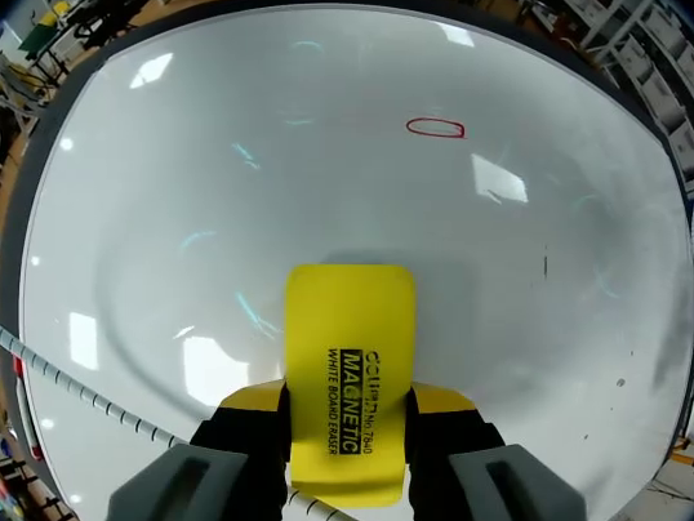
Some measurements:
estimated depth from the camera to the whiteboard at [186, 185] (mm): 134
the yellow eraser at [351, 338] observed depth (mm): 92
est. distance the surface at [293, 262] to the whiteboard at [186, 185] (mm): 82
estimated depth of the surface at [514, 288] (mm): 128
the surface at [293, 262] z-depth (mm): 128
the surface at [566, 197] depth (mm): 140
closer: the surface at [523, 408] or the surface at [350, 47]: surface at [523, 408]
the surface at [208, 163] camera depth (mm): 137
